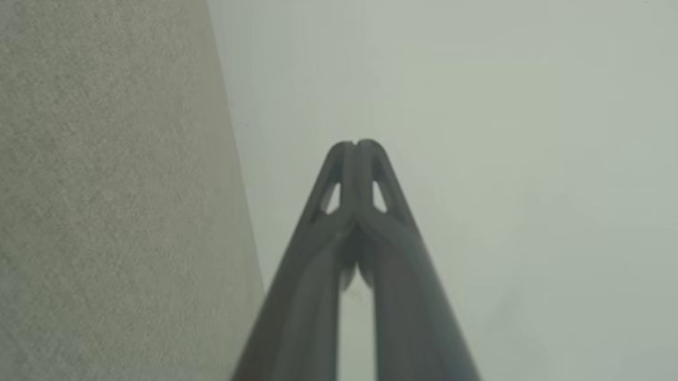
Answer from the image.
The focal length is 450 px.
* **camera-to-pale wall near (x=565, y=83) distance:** 61.5 cm
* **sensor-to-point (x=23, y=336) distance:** 19.5 cm
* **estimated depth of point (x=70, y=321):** 22.2 cm
